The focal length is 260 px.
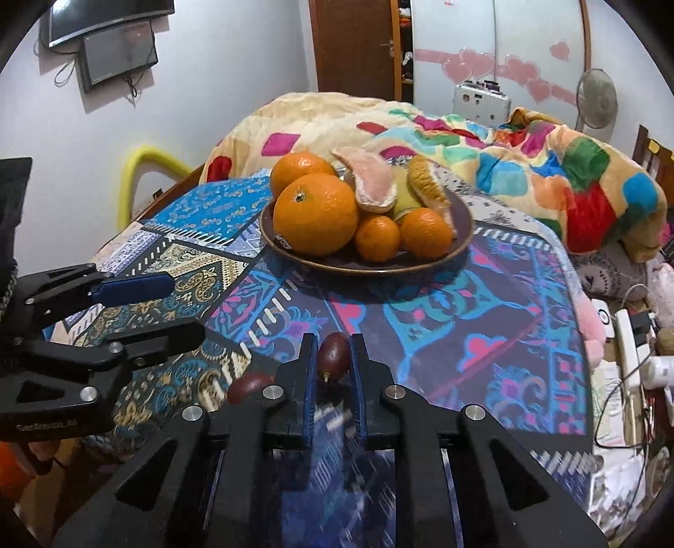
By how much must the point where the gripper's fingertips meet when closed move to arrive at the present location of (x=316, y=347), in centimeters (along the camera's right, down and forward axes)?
(-0.7, -0.8, -2.1)

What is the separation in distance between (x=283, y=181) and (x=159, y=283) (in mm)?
129

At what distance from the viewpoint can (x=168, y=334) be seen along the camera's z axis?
0.10 metres

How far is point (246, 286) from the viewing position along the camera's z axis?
0.19m

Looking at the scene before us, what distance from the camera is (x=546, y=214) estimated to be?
13.69 inches

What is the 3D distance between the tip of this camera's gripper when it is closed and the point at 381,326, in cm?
4.3

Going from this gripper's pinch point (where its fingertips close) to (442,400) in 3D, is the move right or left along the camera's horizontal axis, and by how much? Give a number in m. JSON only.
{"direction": "right", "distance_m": 0.060}

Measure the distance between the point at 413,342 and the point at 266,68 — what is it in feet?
7.51

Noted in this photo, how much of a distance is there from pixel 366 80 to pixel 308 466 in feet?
9.10

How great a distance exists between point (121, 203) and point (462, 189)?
130.3 centimetres

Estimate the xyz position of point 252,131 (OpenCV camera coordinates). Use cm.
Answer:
(-21.9, -42.1, 63.2)

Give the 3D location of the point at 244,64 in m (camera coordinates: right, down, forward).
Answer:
(-0.606, -1.543, 1.323)

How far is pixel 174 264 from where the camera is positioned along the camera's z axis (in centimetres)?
22.6

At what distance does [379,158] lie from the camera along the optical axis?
8.16 inches

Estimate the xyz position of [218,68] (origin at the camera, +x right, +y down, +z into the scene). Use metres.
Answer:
(-0.705, -1.345, 1.134)

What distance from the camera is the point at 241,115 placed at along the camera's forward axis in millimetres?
1511

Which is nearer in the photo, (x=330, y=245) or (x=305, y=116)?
(x=330, y=245)

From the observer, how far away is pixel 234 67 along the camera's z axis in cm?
124.7

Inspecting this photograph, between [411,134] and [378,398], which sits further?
[411,134]

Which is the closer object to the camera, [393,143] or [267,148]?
[393,143]

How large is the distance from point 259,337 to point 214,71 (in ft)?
5.83

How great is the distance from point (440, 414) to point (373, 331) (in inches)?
3.45

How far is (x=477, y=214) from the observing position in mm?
234

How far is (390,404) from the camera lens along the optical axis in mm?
72

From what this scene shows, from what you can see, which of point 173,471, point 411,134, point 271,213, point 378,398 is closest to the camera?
point 173,471

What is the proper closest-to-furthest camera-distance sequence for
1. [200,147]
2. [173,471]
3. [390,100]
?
[173,471]
[200,147]
[390,100]

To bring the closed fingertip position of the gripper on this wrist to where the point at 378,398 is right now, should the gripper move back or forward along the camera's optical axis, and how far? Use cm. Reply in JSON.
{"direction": "back", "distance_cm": 5.3}
